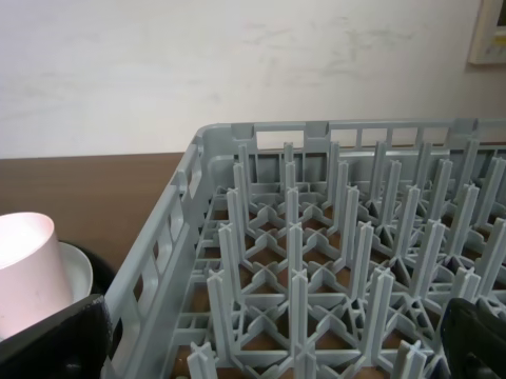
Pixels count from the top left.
Q1. Teleop check — nudging the hand 29 centimeters forward, would it still be short of the pink cup?
A1. No.

Q2. In this picture, the pink cup is left of the gripper or right?
A2. Left.

